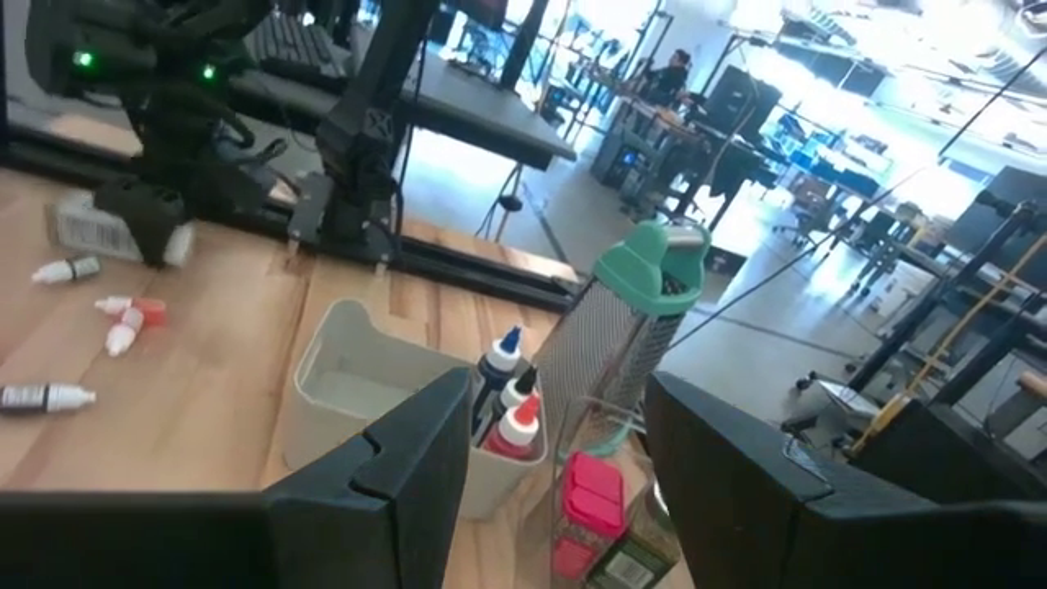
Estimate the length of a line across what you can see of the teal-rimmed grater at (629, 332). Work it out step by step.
Physical span ~ 10.6 cm
Edge pixels: (575, 297), (663, 354)
Span in pixels = sqrt((663 - 575)**2 + (354 - 297)**2) = 105 px
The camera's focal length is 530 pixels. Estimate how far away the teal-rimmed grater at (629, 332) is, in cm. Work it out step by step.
Depth = focal length * physical span / span in pixels = 530 * 10.6 / 105 = 53.5 cm
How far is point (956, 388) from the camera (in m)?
2.53
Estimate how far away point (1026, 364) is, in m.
2.42
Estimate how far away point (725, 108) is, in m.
4.43
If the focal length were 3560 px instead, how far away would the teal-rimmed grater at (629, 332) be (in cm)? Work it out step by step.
Depth = focal length * physical span / span in pixels = 3560 * 10.6 / 105 = 359.4 cm
